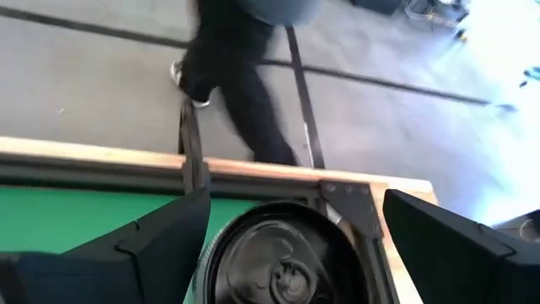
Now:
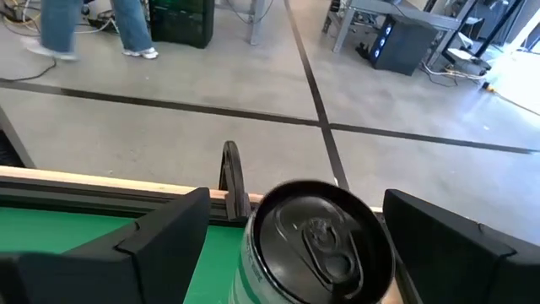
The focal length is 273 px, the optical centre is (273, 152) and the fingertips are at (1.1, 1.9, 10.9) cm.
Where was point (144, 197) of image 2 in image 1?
[90, 167]
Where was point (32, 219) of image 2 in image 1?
out of view
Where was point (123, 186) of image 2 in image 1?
[69, 154]
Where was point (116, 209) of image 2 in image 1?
[59, 182]
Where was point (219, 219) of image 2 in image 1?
[175, 191]
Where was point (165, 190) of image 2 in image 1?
[114, 157]
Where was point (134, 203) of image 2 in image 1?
[79, 174]
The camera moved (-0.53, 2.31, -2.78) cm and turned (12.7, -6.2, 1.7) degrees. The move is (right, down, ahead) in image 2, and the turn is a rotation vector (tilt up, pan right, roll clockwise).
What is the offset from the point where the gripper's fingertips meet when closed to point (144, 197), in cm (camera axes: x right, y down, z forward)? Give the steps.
In image 1: (90, 167)
Lens distortion: small
Without the rotation = (90, 167) rotated by (-12.7, 6.2, -1.7) degrees = (126, 231)
Shift in y = 231 − 197 = 34 px
Pixels from centre = 231 − 152 = 79 px
Depth = (focal length × move down − pixels from centre × move ahead) ÷ shift = (273 × 2.31 − 79 × (-2.78)) ÷ 34 = (630.63 − (-219.62)) ÷ 34 = 850.25 ÷ 34 = 25.0 cm
Right of the camera = (x − centre x) × depth ÷ focal length = (144 − 273) × 25.0 ÷ 273 = -11.8 cm
Down from the camera = (y − centre y) × depth ÷ focal length = (197 − 152) × 25.0 ÷ 273 = 4.1 cm
Offset = (right, down, depth) − fingertips = (-11.8, 4.1, 25.0) − (1.1, 1.9, 10.9) = (-12.9, 2.2, 14.1) cm
If I closed now, would that point be between the fingertips? no
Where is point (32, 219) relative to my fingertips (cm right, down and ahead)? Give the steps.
In image 1: out of view, so can't triangulate
Estimated depth ≈ 22.8 cm
Right of the camera ≈ -20.5 cm
Down from the camera ≈ 5.7 cm
Offset = (right, down, depth) − fingertips = (-20.5, 5.7, 22.8) − (1.1, 1.9, 10.9) = (-21.6, 3.8, 11.9) cm
If I closed now, would that point be between the fingertips? no
